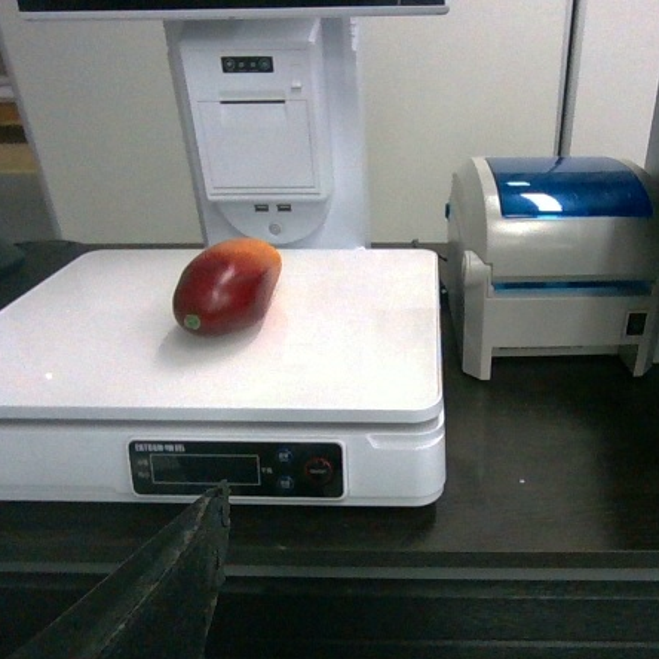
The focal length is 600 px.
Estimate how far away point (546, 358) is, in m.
0.579
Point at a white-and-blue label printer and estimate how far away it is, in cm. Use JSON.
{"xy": [563, 260], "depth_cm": 48.7}
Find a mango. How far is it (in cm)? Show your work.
Location: (226, 287)
Endpoints: (183, 271), (271, 302)
Apparent span = sqrt((271 - 183)^2 + (302 - 271)^2) = 93 px
Physical span ≈ 6.3 cm
Depth = focal length * physical span / apparent span = 600 * 6.3 / 93 = 40.6 cm
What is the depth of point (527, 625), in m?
0.405
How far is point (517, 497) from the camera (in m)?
0.415
